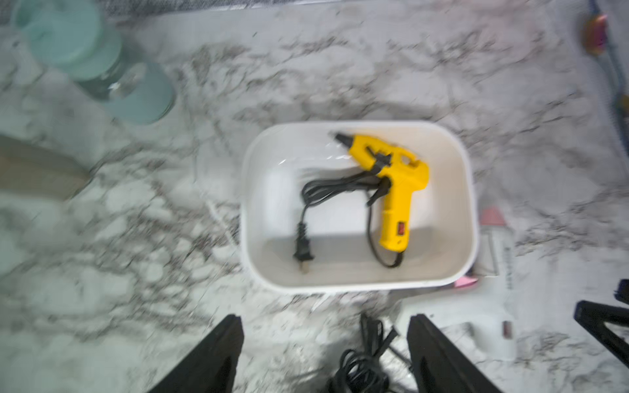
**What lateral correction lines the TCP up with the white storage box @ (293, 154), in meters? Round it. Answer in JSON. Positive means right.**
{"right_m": -0.04}

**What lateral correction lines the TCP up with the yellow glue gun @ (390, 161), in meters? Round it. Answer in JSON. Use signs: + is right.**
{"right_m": 0.08}

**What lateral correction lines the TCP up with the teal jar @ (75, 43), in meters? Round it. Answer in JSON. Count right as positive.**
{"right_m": -0.21}

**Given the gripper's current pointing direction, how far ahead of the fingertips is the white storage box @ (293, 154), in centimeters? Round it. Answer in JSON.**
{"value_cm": 22}

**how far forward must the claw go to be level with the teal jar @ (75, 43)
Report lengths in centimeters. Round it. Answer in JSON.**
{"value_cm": 16}

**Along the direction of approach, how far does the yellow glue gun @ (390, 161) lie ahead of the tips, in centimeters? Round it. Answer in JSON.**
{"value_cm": 17}

